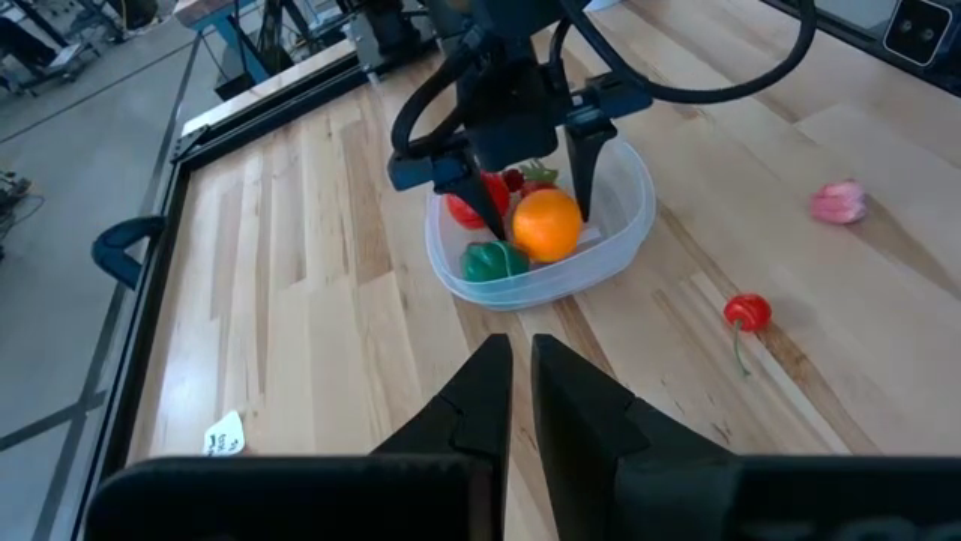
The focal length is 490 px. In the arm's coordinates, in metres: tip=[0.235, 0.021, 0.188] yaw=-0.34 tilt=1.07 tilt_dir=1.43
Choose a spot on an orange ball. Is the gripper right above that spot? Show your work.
Orange ball: at (547, 226)
Where the gripper would land: (636, 539)
Error right in the image ≈ -0.020 m
Error up in the image ≈ 0.194 m
Image right, in the arm's axes = (cos(yaw), sin(yaw)) = (cos(-0.34), sin(-0.34)) = (0.943, -0.333)
Image up, in the arm's axes = (-sin(yaw), cos(yaw)) = (0.333, 0.943)
Move = error right * image right + error up * image up = -0.020 * (0.943, -0.333) + 0.194 * (0.333, 0.943) = (0.046, 0.190) m
New position = tip + move = (0.235, 0.021) + (0.046, 0.190) = (0.281, 0.211) m
Length of the move = sqrt(0.046^2 + 0.190^2) = 0.195 m
Lined up (within 0.02 m)? 0.195 >= 0.02, so no
